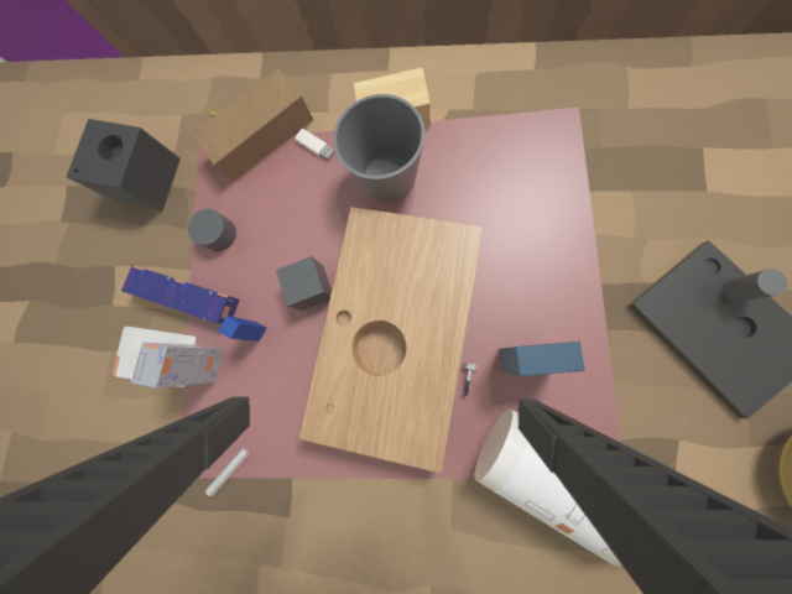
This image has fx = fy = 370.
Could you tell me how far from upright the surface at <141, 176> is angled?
0 deg.
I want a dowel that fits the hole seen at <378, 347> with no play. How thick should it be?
4.9 cm.
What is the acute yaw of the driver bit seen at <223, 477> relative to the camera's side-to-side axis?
49 deg.
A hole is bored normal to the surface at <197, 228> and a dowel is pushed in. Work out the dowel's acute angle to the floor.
90 deg.
